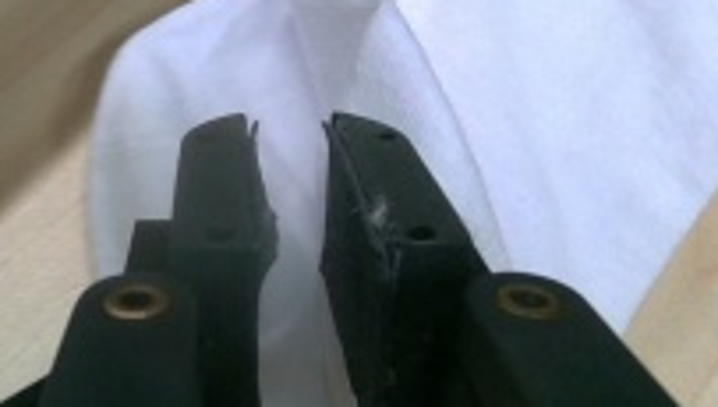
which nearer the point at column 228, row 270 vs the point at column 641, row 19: the point at column 228, row 270
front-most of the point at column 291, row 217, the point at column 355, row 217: the point at column 355, row 217
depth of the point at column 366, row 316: 8.5 centimetres
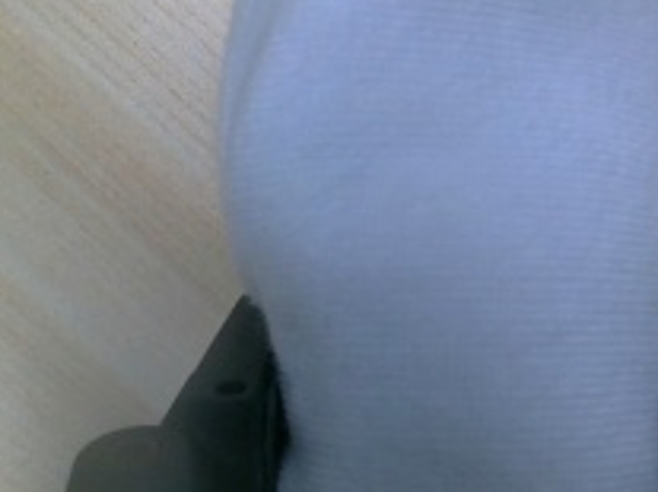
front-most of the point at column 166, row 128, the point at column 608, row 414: the point at column 608, row 414
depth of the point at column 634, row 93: 7.2 centimetres
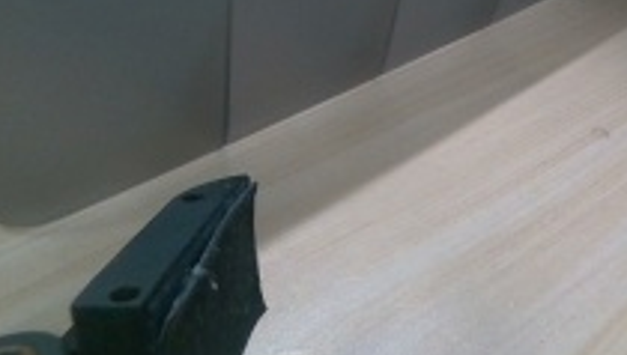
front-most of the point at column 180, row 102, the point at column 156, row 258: the point at column 156, row 258
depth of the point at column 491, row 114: 20.0 centimetres
